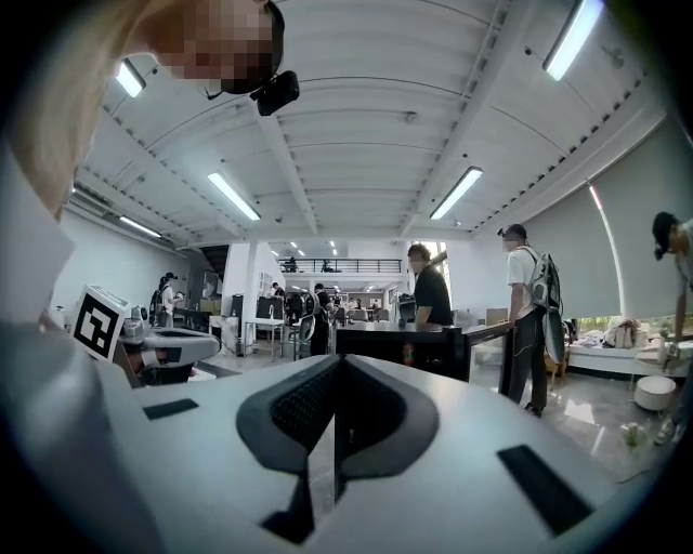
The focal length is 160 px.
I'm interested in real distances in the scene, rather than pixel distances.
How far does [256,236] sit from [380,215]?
9.658ft

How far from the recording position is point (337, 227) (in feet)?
11.73

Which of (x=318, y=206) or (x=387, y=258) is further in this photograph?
(x=387, y=258)

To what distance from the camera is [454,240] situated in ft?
11.34

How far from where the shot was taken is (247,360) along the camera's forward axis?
277.1 cm

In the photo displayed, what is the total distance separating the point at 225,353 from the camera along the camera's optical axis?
2.82 meters

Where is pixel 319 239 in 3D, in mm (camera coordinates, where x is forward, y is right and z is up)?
(3603, -582, 814)

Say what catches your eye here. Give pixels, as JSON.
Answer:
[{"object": "fridge", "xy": [401, 343]}]

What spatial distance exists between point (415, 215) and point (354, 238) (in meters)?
1.39

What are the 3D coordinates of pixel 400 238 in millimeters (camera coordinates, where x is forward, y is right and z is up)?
(3511, 1216, 835)

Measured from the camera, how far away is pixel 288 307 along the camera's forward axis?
3.83 meters

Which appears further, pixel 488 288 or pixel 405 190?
pixel 488 288

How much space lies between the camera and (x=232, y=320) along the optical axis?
3094mm

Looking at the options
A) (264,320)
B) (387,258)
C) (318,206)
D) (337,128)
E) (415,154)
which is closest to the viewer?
(337,128)

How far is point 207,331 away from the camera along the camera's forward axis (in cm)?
328.1

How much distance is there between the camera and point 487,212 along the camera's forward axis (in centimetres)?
257.5

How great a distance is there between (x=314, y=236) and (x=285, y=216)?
759mm

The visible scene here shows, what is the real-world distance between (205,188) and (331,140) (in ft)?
7.51
